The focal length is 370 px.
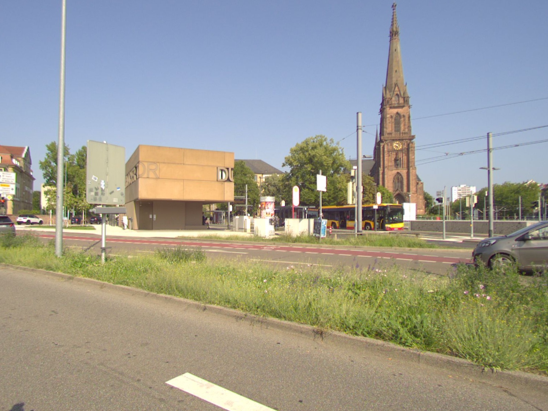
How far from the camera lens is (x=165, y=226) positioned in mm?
35692

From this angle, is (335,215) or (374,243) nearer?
(374,243)

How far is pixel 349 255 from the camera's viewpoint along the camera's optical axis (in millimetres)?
14243

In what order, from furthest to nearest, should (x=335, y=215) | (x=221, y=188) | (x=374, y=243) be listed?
1. (x=335, y=215)
2. (x=221, y=188)
3. (x=374, y=243)

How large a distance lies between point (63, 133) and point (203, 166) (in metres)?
23.5

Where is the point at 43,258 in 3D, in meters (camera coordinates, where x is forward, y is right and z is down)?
(9.11, -6.09, 1.36)

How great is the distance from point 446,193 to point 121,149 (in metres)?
24.4

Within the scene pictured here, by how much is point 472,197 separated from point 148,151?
26.5 meters

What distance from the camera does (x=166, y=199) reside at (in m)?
32.4

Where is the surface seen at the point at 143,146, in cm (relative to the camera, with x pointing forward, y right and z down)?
(3162, -1163, -512)

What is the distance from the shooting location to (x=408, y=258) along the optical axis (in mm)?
13343

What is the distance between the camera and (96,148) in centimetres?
918

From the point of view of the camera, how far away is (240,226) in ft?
108

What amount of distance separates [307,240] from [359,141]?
6.35 m

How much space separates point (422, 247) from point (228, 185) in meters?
21.8

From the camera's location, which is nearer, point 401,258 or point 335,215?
point 401,258

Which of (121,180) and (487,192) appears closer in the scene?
(121,180)

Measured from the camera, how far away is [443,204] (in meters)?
27.7

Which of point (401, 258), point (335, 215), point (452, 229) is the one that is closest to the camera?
point (401, 258)

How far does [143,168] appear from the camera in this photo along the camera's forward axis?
103 feet

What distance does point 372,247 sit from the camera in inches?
687

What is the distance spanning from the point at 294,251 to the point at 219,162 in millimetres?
21136

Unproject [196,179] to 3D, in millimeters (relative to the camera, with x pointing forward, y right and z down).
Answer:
(33776, -7285, -2383)
